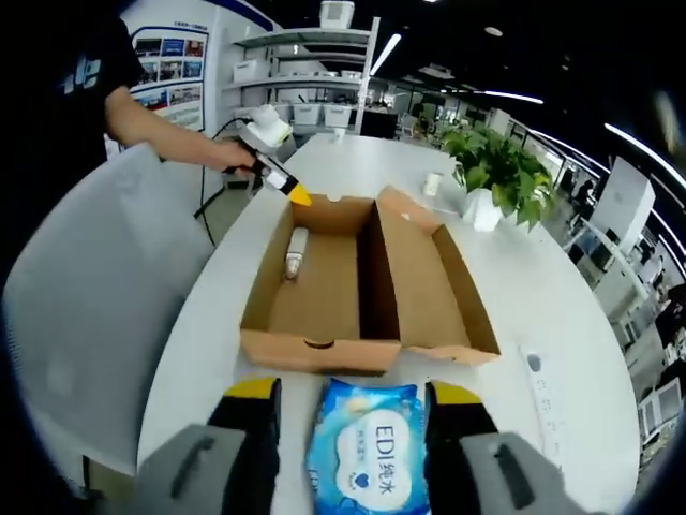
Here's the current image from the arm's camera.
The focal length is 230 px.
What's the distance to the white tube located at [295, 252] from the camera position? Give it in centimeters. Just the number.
35.9

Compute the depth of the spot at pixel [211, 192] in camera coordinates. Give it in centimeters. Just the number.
188.8

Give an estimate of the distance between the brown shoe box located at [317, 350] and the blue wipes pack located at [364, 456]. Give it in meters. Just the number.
0.116

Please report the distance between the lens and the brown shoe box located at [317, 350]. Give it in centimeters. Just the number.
20.2

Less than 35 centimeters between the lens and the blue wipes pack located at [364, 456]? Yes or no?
Yes.

